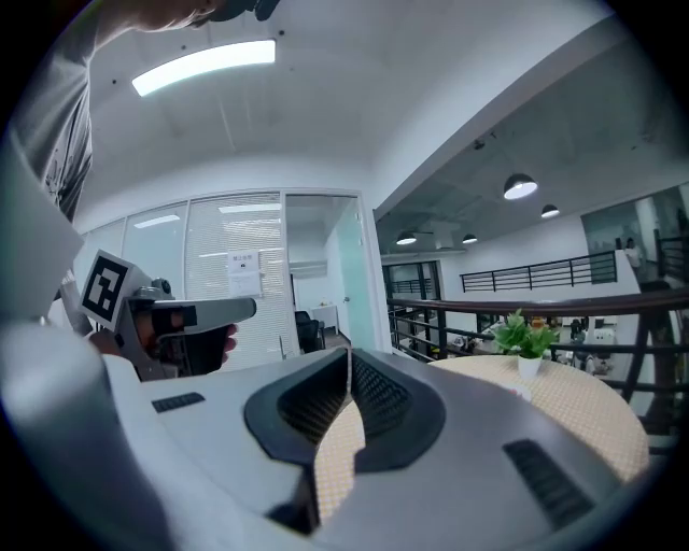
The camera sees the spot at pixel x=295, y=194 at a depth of 170 centimeters.
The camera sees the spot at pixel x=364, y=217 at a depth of 191 centimeters.
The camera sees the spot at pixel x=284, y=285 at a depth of 156 centimeters.
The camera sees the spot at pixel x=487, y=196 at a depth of 369 centimeters.
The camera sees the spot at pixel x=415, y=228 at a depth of 480 centimeters.
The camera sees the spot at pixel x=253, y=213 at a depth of 154 centimeters.
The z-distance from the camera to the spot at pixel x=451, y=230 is 438 centimeters.
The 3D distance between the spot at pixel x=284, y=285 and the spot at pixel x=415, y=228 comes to 447 centimeters.
